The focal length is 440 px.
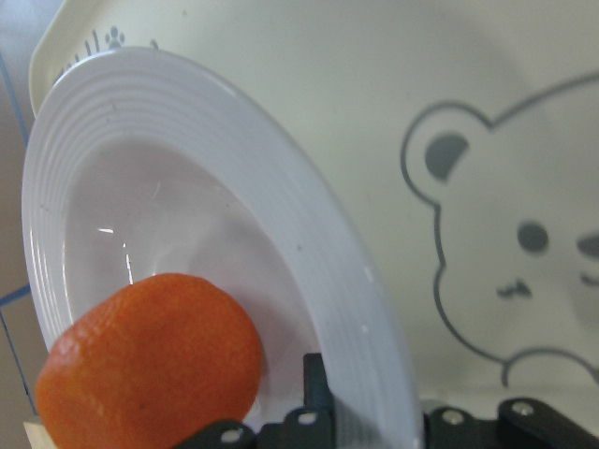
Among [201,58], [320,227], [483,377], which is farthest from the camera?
[201,58]

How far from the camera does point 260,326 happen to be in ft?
0.56

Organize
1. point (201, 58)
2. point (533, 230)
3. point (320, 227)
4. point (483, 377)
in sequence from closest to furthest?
point (320, 227), point (533, 230), point (483, 377), point (201, 58)

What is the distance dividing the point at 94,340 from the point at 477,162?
0.457ft

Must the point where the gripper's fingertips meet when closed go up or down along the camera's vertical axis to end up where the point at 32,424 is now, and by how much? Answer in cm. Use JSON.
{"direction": "down", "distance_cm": 17.2}

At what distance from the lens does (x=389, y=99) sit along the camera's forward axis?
0.534 ft

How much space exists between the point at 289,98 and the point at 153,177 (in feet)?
0.23

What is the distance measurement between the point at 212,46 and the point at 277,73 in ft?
0.14

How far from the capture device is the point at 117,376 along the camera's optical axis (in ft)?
0.44

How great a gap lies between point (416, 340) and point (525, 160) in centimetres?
8.2

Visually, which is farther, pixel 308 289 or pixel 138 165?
pixel 138 165

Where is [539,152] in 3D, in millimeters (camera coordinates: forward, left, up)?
(136, -74, 23)

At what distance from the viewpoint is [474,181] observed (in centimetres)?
15.0

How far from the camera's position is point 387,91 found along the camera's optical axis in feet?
0.53

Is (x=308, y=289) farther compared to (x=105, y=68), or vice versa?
(x=105, y=68)

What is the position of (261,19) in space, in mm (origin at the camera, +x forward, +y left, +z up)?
(192, 18, 91)

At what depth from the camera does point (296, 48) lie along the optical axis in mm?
184

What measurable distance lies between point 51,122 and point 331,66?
0.371 feet

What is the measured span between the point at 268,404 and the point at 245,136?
11.6 cm

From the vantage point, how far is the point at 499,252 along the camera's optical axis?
0.490 feet

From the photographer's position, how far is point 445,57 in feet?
0.48

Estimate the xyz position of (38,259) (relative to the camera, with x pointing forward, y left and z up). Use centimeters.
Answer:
(20.8, 12.6, -1.7)

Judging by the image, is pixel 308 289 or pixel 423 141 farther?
pixel 423 141

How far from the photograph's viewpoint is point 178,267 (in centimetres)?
18.9

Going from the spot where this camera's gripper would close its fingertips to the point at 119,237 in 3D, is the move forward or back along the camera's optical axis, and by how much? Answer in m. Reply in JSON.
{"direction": "forward", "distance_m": 0.034}

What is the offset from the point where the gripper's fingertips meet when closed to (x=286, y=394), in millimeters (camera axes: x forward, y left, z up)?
(10, 17, -9)

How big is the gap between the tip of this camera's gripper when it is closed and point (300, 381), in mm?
13
